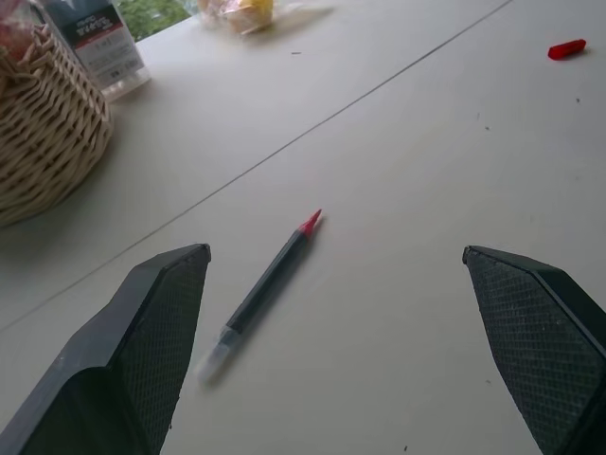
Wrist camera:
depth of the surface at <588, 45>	30.8 cm
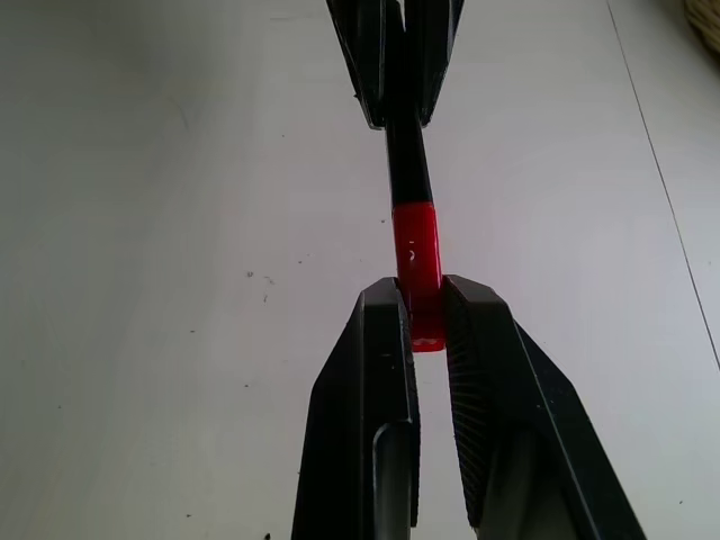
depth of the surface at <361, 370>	6.5 cm
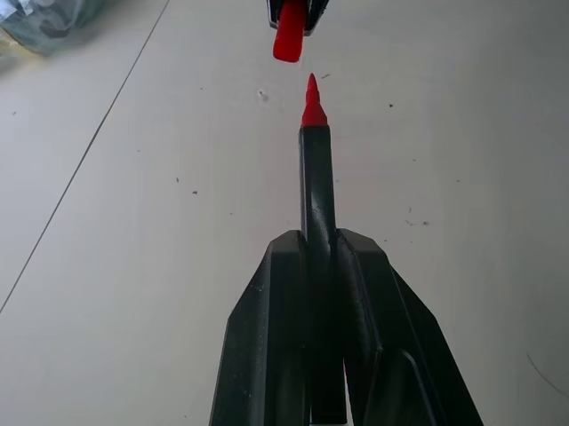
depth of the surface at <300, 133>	10.6 cm
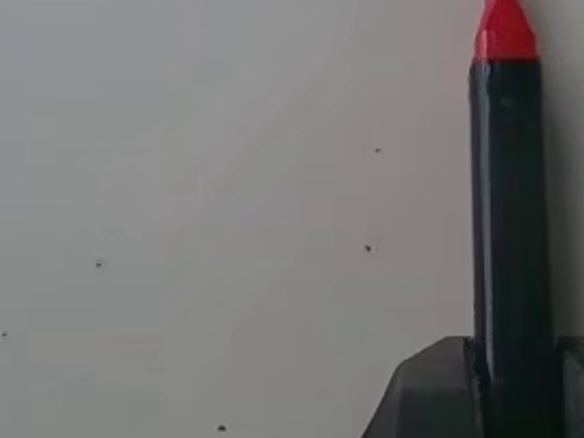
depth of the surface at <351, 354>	10.2 cm
